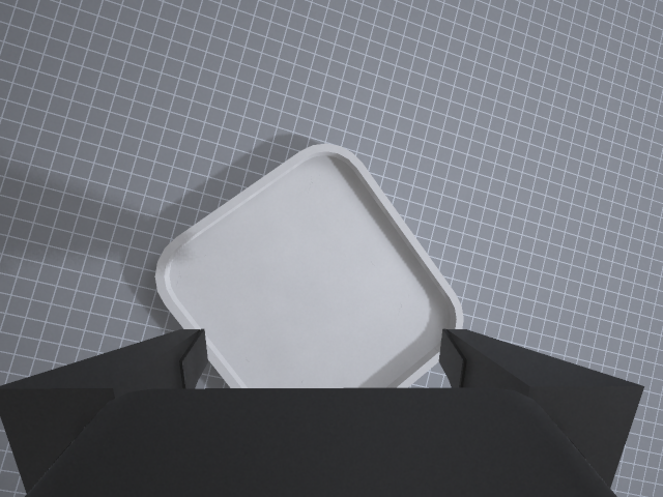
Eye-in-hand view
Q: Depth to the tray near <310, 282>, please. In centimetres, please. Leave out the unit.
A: 17.6
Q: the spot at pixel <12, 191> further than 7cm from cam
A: yes
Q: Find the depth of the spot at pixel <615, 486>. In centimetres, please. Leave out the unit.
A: 20.3
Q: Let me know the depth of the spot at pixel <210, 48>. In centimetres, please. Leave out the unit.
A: 17.4
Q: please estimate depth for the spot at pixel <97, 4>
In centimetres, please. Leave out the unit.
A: 16.7
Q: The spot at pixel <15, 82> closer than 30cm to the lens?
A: yes
